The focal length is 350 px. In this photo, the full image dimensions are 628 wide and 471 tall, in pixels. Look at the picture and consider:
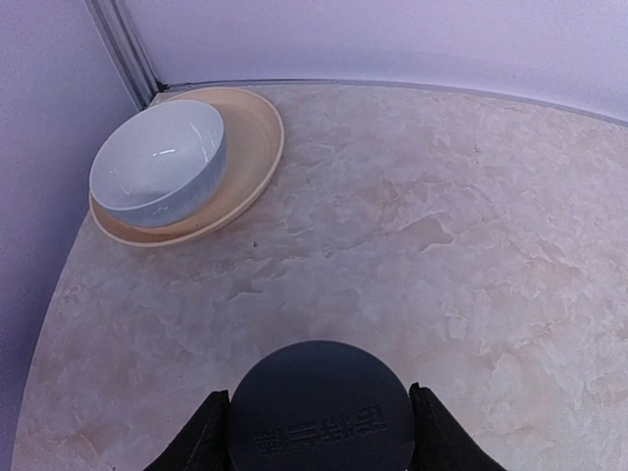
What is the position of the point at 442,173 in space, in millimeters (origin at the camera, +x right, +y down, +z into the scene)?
(113, -56, 294)

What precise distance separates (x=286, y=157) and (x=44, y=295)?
0.307 meters

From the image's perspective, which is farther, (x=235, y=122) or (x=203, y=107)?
(x=235, y=122)

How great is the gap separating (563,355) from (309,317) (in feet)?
0.637

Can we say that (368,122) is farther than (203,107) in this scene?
Yes

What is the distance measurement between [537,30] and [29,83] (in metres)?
0.559

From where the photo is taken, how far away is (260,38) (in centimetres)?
37.1

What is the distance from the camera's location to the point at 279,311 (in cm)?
24.3

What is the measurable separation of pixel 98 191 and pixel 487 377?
1.041 feet

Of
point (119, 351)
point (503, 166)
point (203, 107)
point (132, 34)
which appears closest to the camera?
point (119, 351)

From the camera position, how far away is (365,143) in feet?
1.048

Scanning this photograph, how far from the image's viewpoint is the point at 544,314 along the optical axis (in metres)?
0.219

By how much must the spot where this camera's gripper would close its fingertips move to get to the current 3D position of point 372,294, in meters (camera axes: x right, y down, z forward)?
(0.039, -0.009, 0.149)

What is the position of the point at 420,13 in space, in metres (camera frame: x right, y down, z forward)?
(0.115, -0.243, 0.313)

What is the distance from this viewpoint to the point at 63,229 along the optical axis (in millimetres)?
332

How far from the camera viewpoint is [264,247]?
0.271 metres

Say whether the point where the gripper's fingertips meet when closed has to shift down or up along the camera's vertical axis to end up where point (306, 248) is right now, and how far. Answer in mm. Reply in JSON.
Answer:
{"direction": "up", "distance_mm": 41}

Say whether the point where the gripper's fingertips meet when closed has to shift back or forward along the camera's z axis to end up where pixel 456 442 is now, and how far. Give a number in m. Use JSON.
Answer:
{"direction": "back", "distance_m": 0.032}

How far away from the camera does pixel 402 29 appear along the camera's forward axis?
33.6 cm

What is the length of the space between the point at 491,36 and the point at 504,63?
0.041m

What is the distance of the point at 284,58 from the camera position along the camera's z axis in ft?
1.288

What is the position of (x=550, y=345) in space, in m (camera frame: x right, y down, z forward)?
(0.173, 0.081, 0.205)

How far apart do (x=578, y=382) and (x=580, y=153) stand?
0.245 meters

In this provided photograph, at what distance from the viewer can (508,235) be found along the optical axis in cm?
25.6

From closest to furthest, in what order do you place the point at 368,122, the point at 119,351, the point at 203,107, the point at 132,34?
the point at 119,351, the point at 203,107, the point at 368,122, the point at 132,34

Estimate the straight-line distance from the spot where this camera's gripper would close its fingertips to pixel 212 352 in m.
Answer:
0.159

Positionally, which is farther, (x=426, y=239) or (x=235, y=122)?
(x=235, y=122)
